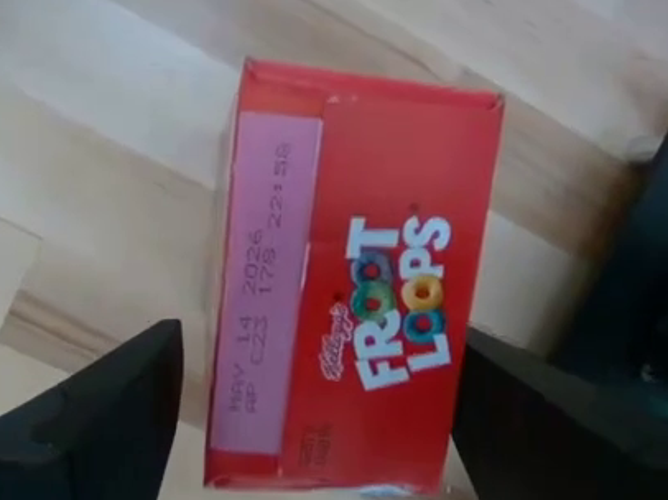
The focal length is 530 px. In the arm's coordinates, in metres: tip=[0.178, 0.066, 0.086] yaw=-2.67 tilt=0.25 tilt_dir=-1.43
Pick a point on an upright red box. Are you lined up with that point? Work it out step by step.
Upright red box: at (354, 324)
Spot straight below the gripper: (312, 343)
Error right in the picture ≈ 0.003 m
Error up in the picture ≈ 0.010 m
Picture right, in the arm's axes = (cos(yaw), sin(yaw)) = (cos(-2.67), sin(-2.67)) = (-0.891, -0.454)
Picture up, in the arm's axes = (-sin(yaw), cos(yaw)) = (0.454, -0.891)
Move = error right × picture right + error up × picture up = 0.003 × (-0.891, -0.454) + 0.010 × (0.454, -0.891) = (0.002, -0.010) m
New position = tip + move = (0.178, 0.066) + (0.002, -0.010) = (0.180, 0.056) m
Distance to move = √(0.002² + (-0.010)²) = 0.010 m
Lined up (within 0.02 m)? 0.010 < 0.02, so yes
